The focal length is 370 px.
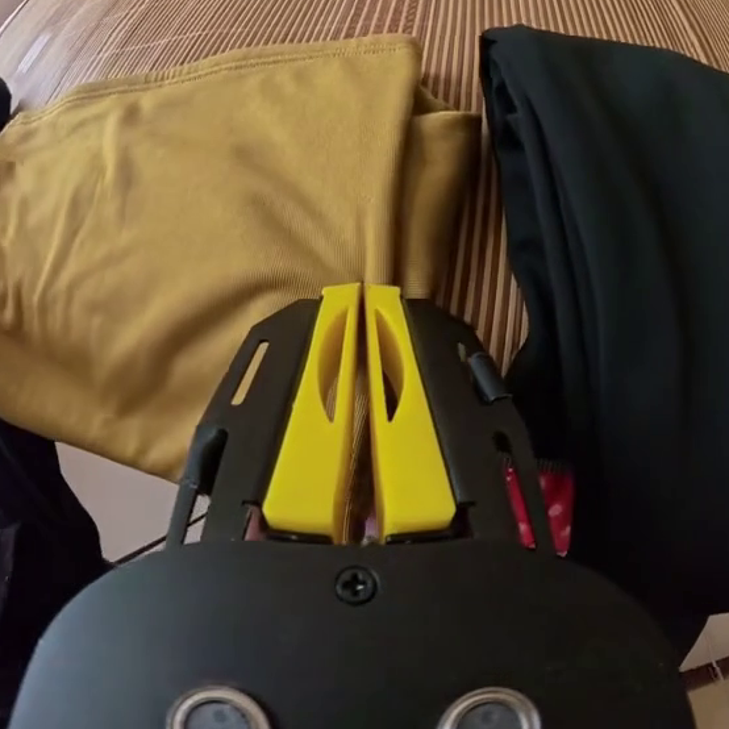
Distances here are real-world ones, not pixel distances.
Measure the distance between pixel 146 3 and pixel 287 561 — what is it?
27.72 inches

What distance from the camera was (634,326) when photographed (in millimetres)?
127

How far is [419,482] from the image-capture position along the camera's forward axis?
0.070m

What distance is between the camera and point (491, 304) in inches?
8.28

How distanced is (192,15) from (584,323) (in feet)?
1.813

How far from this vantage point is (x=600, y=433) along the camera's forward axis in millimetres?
137

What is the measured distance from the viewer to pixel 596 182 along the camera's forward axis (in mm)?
137

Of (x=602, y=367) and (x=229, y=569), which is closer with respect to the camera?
(x=229, y=569)

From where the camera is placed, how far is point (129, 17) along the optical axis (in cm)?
32.3

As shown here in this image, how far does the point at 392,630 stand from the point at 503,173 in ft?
0.764

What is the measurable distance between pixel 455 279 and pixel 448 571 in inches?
7.49

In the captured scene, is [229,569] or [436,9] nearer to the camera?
[229,569]

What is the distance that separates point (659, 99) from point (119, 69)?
574mm

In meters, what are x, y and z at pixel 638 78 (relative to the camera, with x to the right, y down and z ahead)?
(0.159, -0.152, 0.131)

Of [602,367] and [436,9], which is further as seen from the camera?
[436,9]

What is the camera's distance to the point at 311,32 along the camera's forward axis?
10.84 inches

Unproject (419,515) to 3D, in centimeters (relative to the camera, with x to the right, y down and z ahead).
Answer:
(1.0, 2.8, 6.6)

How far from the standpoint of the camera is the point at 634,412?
12.6 centimetres

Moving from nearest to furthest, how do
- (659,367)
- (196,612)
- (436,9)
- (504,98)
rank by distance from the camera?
(196,612) < (659,367) < (504,98) < (436,9)

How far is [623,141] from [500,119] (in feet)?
0.276

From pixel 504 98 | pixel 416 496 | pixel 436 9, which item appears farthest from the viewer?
pixel 436 9

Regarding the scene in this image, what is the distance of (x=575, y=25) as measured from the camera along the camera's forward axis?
227 mm

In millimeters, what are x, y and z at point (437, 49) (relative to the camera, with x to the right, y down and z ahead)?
(68, -275, 246)
